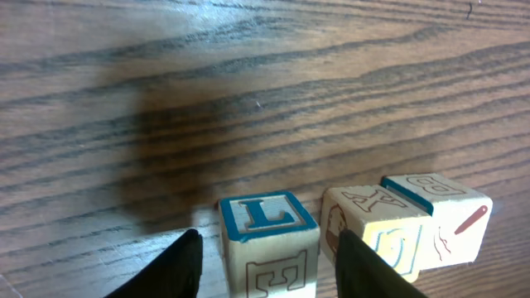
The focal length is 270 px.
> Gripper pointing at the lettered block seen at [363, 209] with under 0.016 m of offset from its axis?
No
